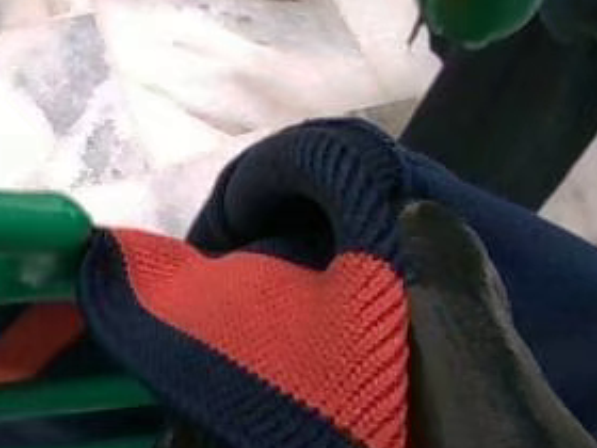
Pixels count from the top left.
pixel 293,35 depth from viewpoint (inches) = 42.4
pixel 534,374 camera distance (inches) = 2.5
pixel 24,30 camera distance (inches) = 40.6
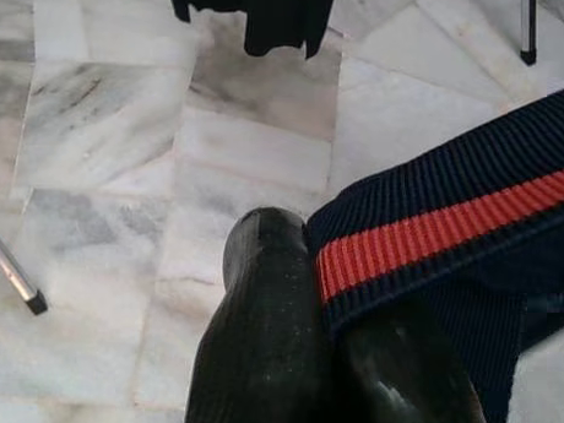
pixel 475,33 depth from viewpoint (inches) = 41.3
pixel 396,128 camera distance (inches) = 37.2
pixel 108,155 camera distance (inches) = 35.8
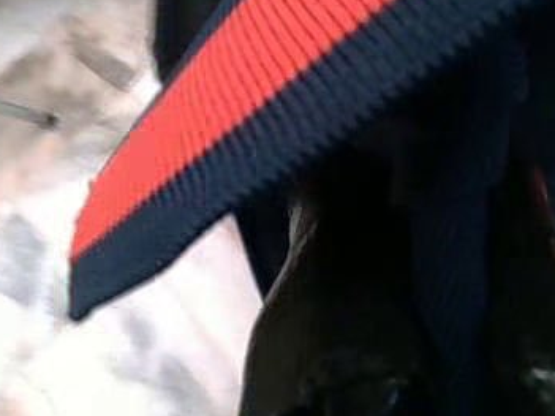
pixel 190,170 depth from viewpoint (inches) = 2.5
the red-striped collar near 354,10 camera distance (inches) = 2.2
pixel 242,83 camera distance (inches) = 2.5
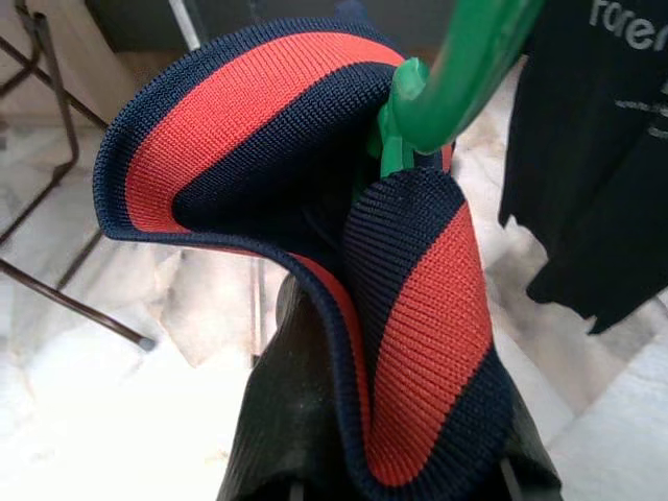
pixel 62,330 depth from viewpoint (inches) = 36.4
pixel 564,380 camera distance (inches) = 28.5
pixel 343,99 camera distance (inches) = 2.8
